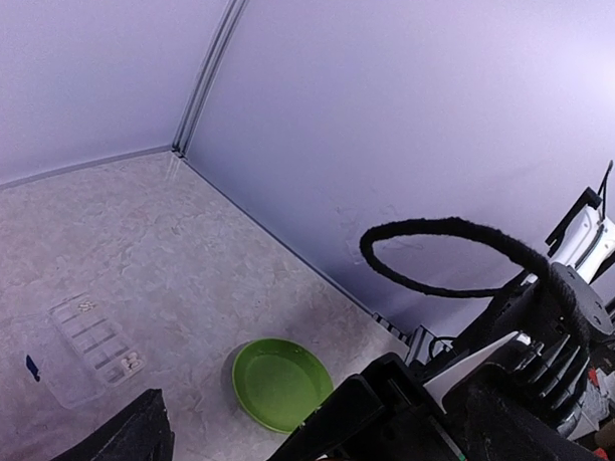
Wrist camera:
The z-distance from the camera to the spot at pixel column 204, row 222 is sixty-seven centimetres.
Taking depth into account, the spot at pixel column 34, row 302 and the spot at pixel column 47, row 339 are six centimetres apart.
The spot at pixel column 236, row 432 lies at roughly thirty-eight centimetres from the camera.
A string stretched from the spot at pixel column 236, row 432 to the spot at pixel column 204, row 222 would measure forty centimetres.
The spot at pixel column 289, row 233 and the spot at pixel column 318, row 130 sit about twenty-five centimetres from each other.
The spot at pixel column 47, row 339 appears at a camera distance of thirty-four centimetres.
